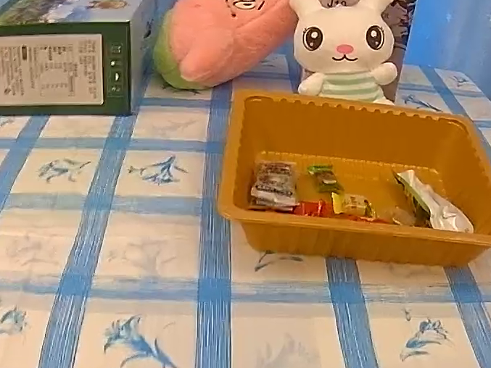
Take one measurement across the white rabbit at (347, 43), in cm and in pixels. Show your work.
Real span ≈ 12.1 cm
Edge pixels: (293, 46), (393, 42)
Span in the image = √((393 − 293)² + (46 − 42)²) = 100 px
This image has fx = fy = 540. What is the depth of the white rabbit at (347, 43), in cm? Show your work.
Depth = focal length × real span / span in the image = 540 × 12.1 / 100 = 65.3 cm
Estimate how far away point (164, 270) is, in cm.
46.2
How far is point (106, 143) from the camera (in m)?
0.592
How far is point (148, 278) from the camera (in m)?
0.451
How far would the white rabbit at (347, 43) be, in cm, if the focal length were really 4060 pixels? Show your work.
Depth = focal length × real span / span in the image = 4060 × 12.1 / 100 = 491.3 cm
